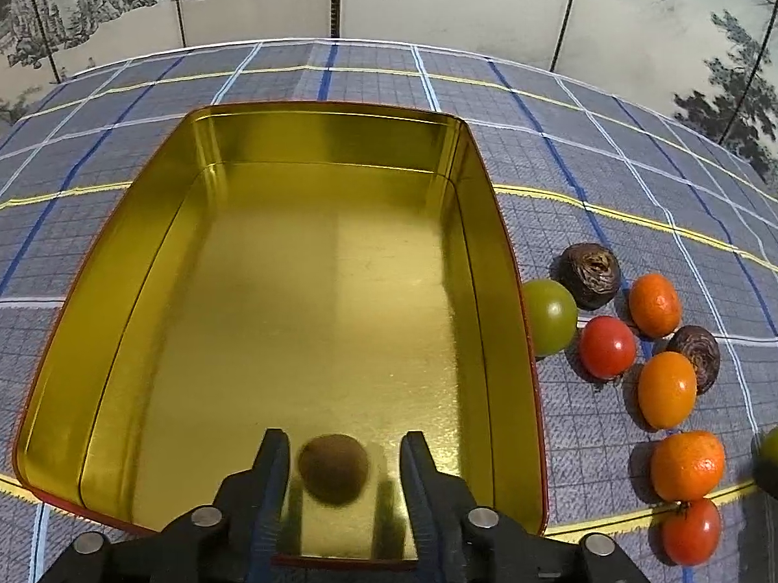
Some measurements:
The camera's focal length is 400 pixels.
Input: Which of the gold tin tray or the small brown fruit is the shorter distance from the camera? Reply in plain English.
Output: It looks like the small brown fruit is nearer.
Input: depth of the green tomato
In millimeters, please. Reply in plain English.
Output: I'd say 156 millimetres.
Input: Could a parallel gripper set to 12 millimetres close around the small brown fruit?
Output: No
